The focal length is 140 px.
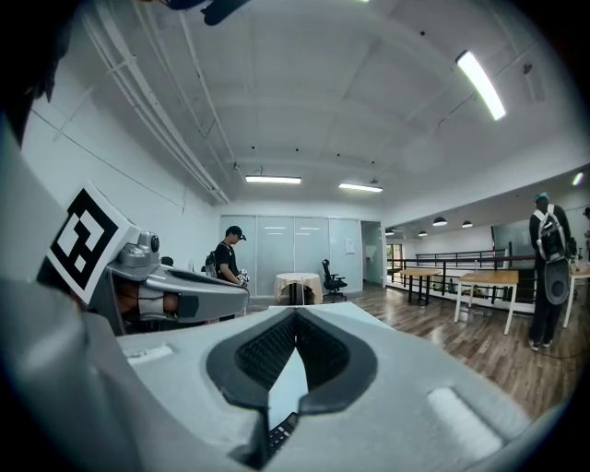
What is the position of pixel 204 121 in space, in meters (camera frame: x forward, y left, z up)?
(1.873, 1.766, 2.197)

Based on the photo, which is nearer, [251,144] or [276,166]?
[251,144]

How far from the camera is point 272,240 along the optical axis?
12.586 feet

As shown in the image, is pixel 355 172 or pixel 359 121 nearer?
pixel 359 121

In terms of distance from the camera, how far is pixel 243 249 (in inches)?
145.11

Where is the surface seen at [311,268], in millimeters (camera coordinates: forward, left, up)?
(3915, -393, -912)

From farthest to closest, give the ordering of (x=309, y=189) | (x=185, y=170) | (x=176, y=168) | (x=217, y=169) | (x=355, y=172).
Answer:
(x=309, y=189), (x=355, y=172), (x=217, y=169), (x=185, y=170), (x=176, y=168)

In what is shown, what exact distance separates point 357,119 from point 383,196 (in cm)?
319.5

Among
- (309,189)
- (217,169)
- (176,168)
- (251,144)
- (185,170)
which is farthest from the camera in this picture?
(309,189)

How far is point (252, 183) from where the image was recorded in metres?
3.933

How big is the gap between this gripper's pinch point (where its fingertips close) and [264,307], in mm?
3265

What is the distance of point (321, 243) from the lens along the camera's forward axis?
4054 millimetres

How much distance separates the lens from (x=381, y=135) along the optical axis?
2.313m

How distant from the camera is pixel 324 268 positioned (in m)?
3.556

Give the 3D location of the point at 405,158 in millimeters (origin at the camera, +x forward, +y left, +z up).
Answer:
(2834, -2849, 2093)

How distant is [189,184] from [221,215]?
1.312 metres

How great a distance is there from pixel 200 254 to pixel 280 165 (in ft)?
10.005

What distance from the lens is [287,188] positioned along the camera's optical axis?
13.388 feet

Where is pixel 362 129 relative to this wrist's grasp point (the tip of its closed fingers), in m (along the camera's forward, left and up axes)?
(2.159, -1.341, 2.255)

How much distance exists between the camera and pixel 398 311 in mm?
2259

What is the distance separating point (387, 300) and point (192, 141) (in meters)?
5.818

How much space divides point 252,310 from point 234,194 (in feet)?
10.472

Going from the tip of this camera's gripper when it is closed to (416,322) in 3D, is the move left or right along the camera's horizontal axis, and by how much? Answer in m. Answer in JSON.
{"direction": "right", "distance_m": 2.014}

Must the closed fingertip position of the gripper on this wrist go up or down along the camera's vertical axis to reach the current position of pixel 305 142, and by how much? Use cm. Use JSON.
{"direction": "up", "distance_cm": 219.4}

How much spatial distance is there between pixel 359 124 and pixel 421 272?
339.3 centimetres

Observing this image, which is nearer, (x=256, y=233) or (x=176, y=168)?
(x=176, y=168)

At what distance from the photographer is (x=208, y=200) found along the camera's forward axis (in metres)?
3.345
